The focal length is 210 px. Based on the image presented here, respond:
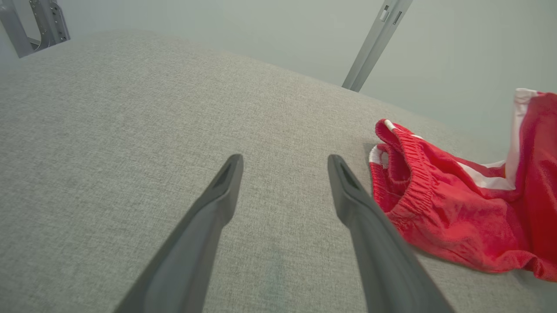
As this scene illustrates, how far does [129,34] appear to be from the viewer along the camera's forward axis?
0.975 feet

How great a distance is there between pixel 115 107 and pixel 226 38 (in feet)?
1.631

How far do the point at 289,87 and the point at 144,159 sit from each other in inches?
8.44

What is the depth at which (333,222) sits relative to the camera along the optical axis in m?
0.170

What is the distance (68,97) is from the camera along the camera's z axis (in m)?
0.182

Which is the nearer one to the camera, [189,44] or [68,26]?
[189,44]

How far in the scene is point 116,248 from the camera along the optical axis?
0.120 m

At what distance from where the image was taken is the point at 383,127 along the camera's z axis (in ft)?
0.739

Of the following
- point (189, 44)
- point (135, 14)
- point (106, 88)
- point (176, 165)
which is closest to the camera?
point (176, 165)

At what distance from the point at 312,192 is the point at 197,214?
0.408 feet

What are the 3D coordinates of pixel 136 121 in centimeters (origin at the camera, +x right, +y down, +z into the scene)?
(-12.5, -2.7, 18.4)

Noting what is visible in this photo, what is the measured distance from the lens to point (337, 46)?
1.956 feet

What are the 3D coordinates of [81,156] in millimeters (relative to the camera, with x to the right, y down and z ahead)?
(-144, 3, 148)

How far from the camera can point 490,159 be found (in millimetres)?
336

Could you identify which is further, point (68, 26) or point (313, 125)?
point (68, 26)

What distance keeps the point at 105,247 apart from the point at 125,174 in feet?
0.165

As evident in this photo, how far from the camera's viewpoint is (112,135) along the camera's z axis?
6.57 inches

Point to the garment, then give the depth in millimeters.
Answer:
(457,208), 167 millimeters
